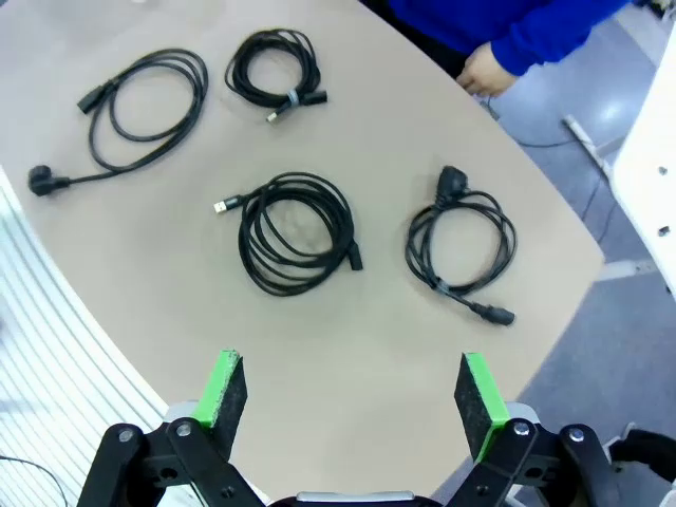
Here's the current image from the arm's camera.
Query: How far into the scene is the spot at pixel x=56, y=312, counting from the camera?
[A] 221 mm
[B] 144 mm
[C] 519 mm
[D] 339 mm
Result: C
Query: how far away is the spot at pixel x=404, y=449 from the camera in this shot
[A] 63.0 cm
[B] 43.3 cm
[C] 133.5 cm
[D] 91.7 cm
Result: B
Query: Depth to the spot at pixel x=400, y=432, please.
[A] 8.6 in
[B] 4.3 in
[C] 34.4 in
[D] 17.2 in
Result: D
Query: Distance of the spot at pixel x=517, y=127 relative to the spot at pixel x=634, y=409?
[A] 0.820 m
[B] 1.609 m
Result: B
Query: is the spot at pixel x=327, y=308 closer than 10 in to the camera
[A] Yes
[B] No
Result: B
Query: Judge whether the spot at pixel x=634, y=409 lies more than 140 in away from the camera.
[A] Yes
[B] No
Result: B
